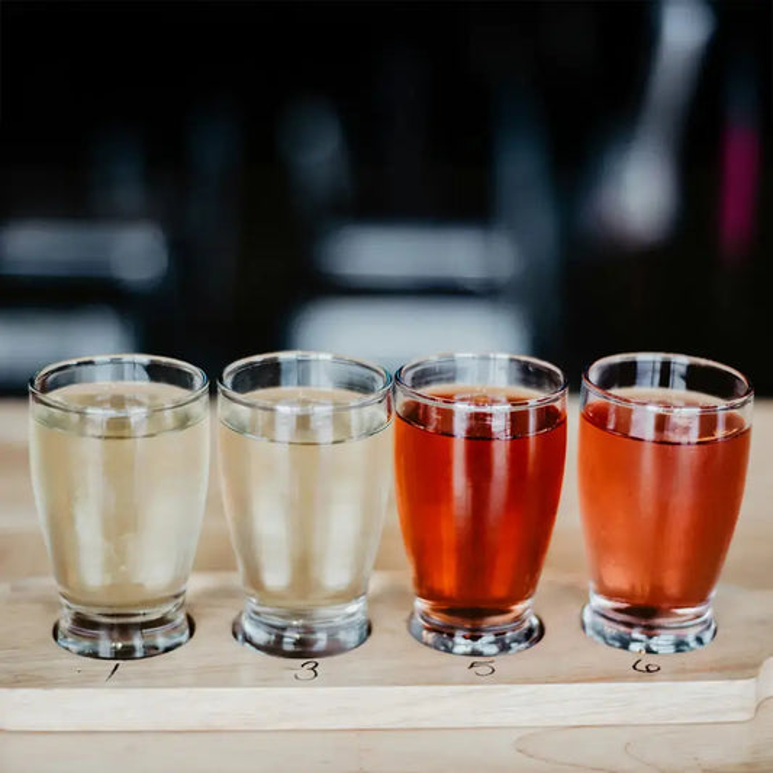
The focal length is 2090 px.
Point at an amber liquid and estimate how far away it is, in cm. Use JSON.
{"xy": [479, 499], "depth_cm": 68.8}
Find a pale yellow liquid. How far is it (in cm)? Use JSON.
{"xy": [121, 492], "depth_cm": 67.6}
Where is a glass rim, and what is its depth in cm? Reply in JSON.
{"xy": [115, 360], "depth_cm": 71.4}
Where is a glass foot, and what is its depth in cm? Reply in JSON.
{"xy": [303, 628], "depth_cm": 70.2}
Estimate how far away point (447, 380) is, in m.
0.728
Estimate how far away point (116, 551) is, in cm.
68.2
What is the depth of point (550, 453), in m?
0.694
